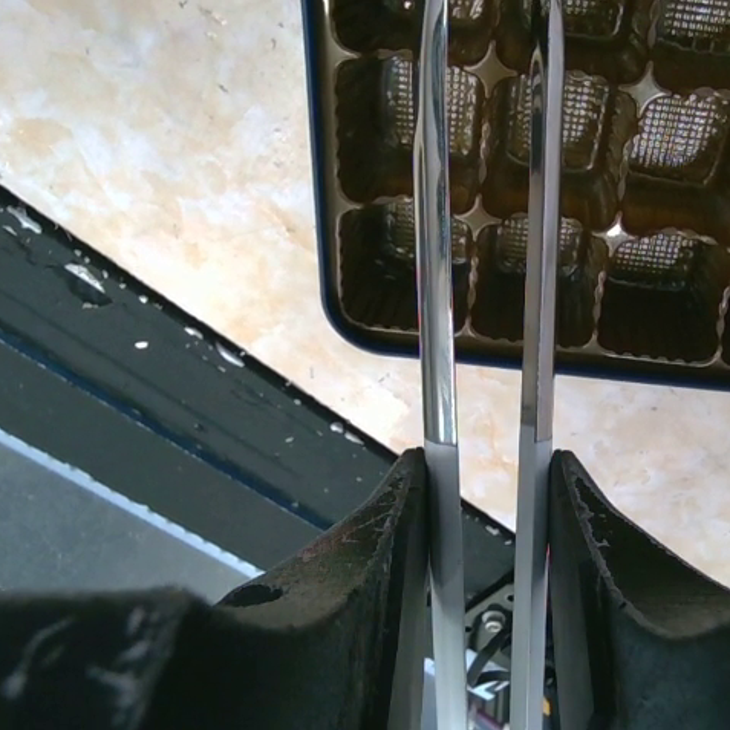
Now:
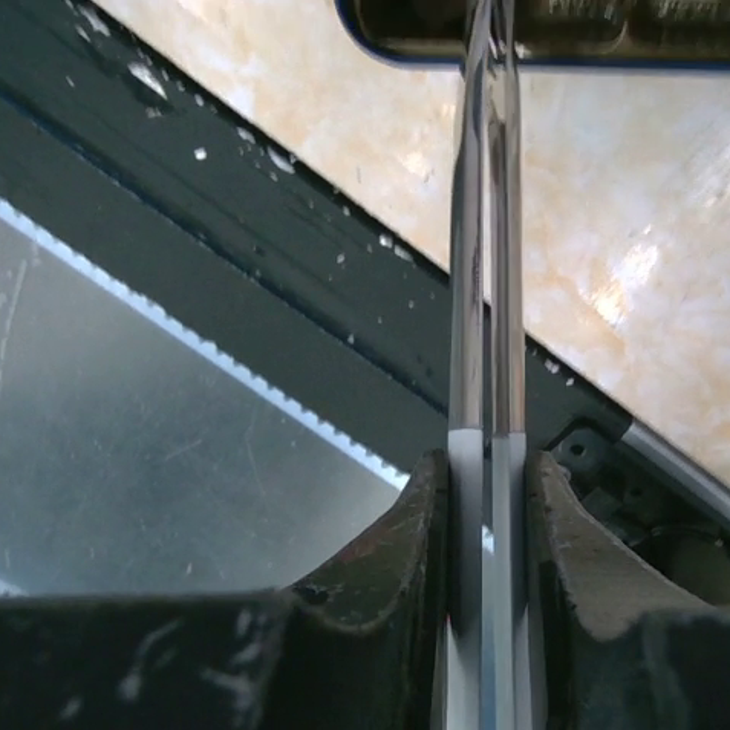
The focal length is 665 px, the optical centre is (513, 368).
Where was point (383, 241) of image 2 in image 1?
[334, 427]
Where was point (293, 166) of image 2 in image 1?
[242, 359]
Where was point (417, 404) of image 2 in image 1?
hidden
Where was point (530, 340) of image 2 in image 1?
[472, 508]
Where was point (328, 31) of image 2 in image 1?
[289, 254]
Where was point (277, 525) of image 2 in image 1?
hidden
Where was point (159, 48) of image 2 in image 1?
[100, 249]
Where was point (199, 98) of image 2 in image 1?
[142, 296]
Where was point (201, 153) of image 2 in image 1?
[142, 344]
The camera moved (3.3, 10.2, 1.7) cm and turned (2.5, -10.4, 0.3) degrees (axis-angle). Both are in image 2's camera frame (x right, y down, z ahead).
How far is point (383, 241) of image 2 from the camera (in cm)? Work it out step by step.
Same point in image 1: (334, 427)
Lens distortion: small
With the camera's turn undone = (334, 427) rotated by (-2.5, 10.4, -0.3) degrees = (459, 455)
Parallax in y = 455 - 241 = 214 px
Pixels from centre = 455 - 368 = 87 px
Depth = (focal length * move down - pixels from centre * move ahead) / parallax = (665 * 10.2 - 87 * 1.7) / 214 = (6783 - 147.9) / 214 = 6635.1 / 214 = 31.0 cm
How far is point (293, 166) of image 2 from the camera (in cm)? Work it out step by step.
Same point in image 1: (242, 359)
Lens distortion: small
With the camera's turn undone = (242, 359) rotated by (-2.5, 10.4, -0.3) degrees = (374, 389)
Parallax in y = 389 - 166 = 223 px
Pixels from centre = 389 - 368 = 21 px
Depth = (focal length * move down - pixels from centre * move ahead) / parallax = (665 * 10.2 - 21 * 1.7) / 223 = (6783 - 35.7) / 223 = 6747.3 / 223 = 30.3 cm
